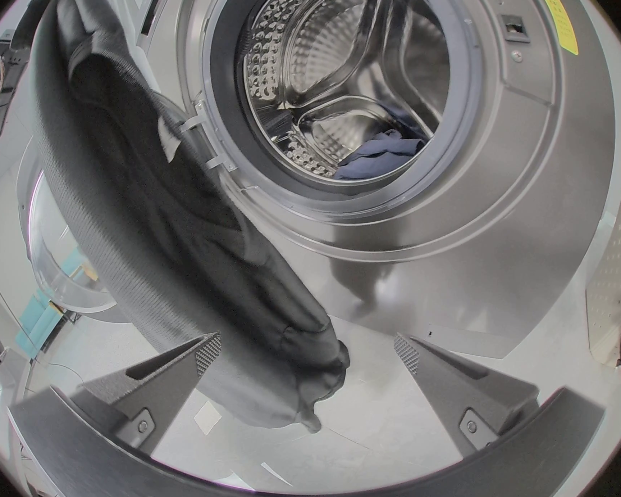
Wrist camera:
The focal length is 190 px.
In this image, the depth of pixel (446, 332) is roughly 26.0 cm.
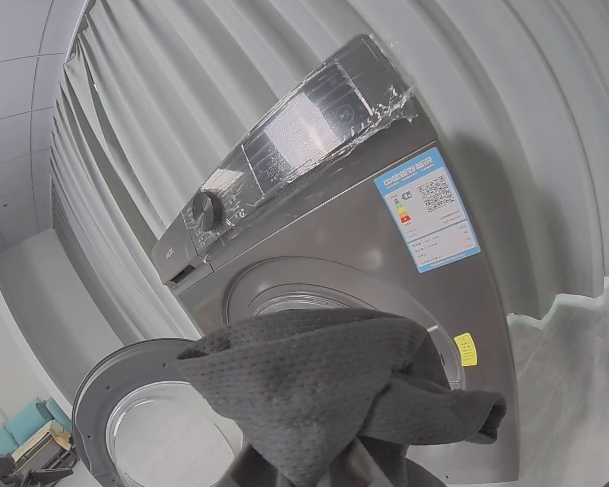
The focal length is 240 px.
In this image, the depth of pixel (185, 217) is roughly 40.0 cm.
